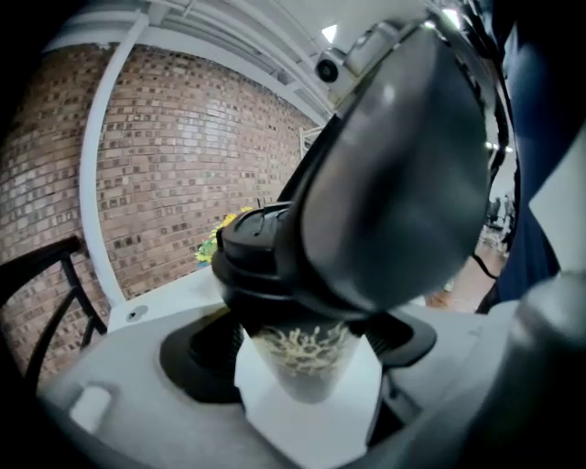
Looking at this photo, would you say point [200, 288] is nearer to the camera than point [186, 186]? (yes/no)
yes
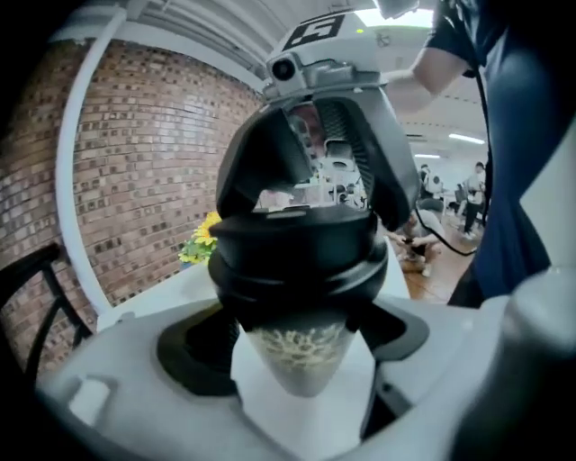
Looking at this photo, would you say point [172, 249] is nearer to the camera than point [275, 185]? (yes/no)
no
